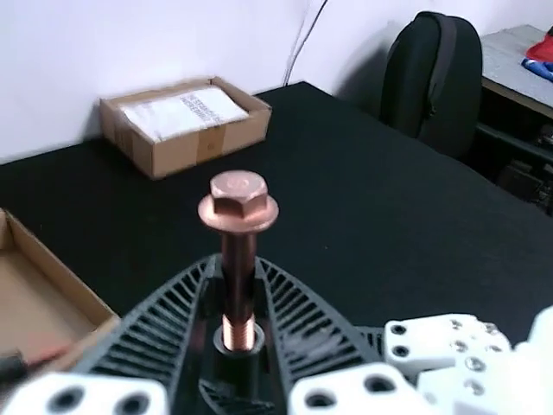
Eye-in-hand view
From where this photo was taken, how far away is the copper bolt at (238, 212)?

97 millimetres

What distance is the point at (18, 55) from the camera at?

353 millimetres

Is the point at (421, 131) less than 700 millimetres away from where the picture was taken?

No

